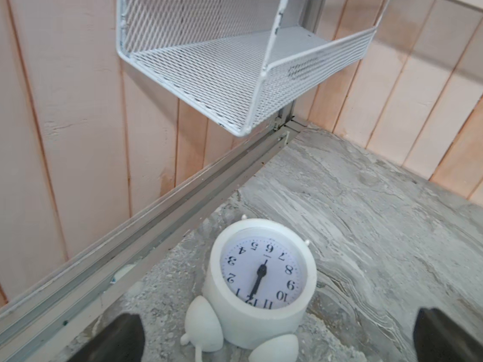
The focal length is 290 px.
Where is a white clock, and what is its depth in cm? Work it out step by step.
Pixel: (262, 273)
Edge pixels: (203, 294), (300, 320)
Span in the image = √((300 − 203)² + (320 − 294)²) = 100 px
True span ≈ 7.2 cm
Distance = focal length × true span ÷ span in the image = 290 × 7.2 ÷ 100 = 20.9 cm
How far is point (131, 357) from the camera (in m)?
0.087
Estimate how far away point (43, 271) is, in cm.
25.6
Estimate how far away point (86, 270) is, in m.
0.271
